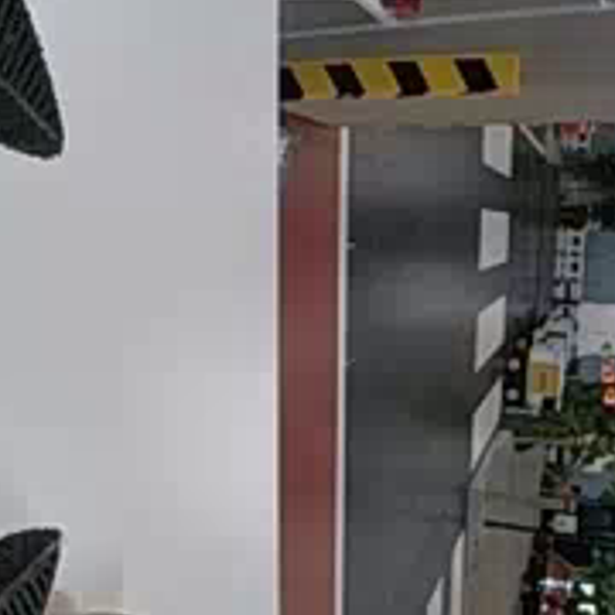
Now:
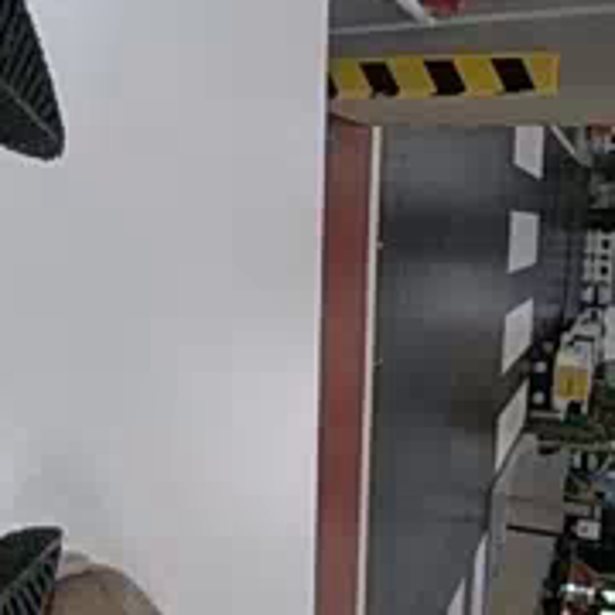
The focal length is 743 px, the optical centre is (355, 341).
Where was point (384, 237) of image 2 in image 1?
[354, 237]
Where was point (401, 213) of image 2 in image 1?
[371, 213]
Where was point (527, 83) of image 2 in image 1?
[490, 83]
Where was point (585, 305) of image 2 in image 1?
[558, 302]
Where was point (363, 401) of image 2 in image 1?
[337, 401]
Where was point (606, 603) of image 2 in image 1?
[584, 596]
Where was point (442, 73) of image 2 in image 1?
[406, 73]
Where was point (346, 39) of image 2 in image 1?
[308, 41]
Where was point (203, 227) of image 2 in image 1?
[154, 229]
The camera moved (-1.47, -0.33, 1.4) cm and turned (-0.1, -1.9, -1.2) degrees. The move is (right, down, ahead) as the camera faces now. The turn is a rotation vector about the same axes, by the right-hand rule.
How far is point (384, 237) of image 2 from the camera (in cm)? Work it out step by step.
Same point in image 1: (354, 237)
Lens distortion: small
Without the rotation = (354, 237) rotated by (0.1, 1.9, 1.2) degrees = (381, 236)
Shift in x = 381 - 384 = -3 px, too small to triangulate
Depth: about 323.5 cm
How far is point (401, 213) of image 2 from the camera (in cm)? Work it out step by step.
Same point in image 1: (371, 213)
Lens distortion: small
Without the rotation = (371, 213) rotated by (0.1, 1.9, 1.2) degrees = (398, 212)
Shift in x = 398 - 401 = -3 px, too small to triangulate
Depth: about 346.5 cm
